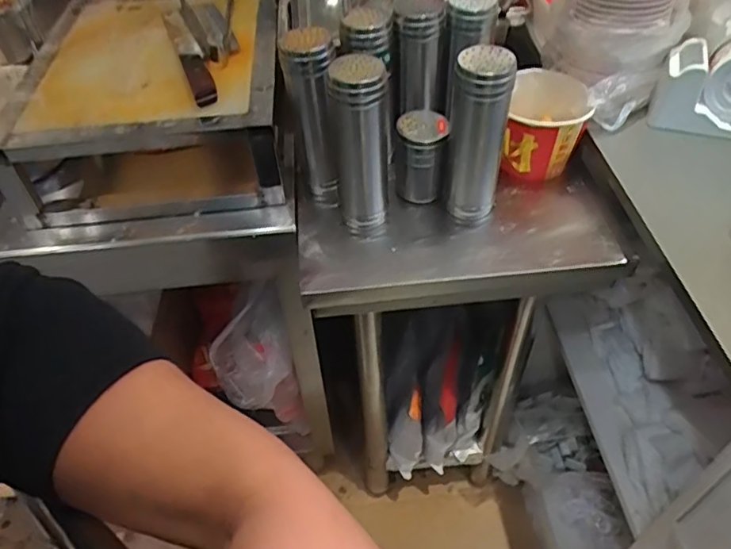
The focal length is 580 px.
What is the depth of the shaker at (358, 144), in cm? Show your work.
Endpoints: (358, 53), (357, 233)
True span ~ 21.0 cm
Span in pixels = sqrt((358 - 357)**2 + (233 - 53)**2) = 180 px
Distance from the camera = focal length * true span / span in pixels = 580 * 21.0 / 180 = 67.7 cm
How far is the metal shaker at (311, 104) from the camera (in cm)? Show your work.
Endpoints: (311, 26), (316, 201)
True span ~ 21.7 cm
Span in pixels = sqrt((316 - 311)**2 + (201 - 26)**2) = 175 px
Distance from the camera = focal length * true span / span in pixels = 580 * 21.7 / 175 = 71.9 cm
